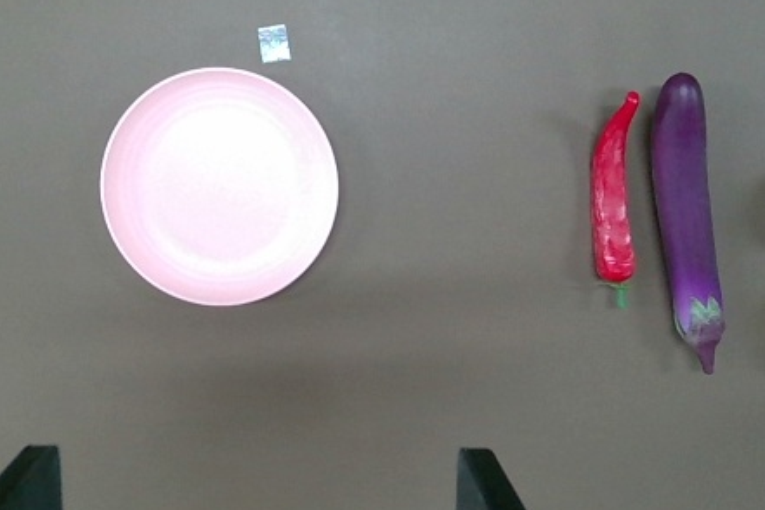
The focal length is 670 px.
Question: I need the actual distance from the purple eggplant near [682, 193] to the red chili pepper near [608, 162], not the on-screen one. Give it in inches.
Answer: 2.5 inches

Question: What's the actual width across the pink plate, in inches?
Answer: 7.7 inches

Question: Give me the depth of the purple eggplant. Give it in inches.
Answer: 21.3 inches

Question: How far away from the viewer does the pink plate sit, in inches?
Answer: 22.6 inches

